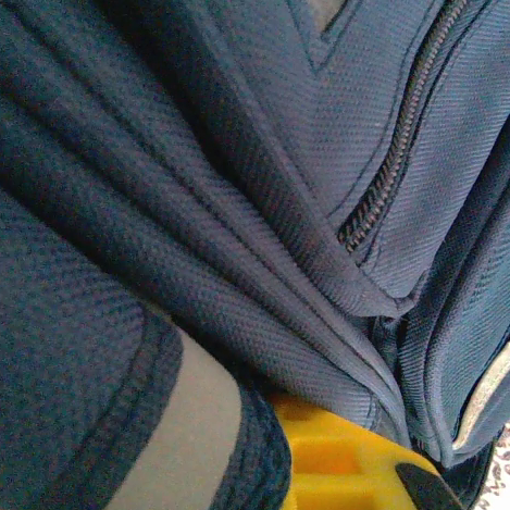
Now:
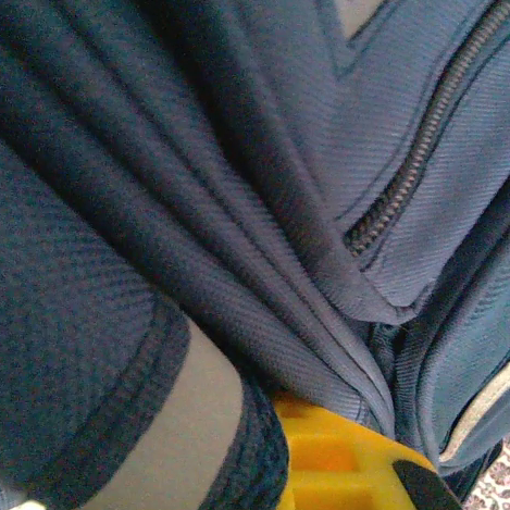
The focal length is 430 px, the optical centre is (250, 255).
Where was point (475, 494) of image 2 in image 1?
hidden
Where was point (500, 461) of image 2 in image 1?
hidden
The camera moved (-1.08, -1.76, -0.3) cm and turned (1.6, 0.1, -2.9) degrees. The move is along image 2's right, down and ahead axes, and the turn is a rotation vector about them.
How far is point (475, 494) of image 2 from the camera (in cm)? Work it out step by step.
Match in image 1: hidden, so can't triangulate
Estimated depth ≈ 58.9 cm
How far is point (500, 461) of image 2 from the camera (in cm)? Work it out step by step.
Match in image 1: hidden, so can't triangulate
Estimated depth ≈ 58.0 cm
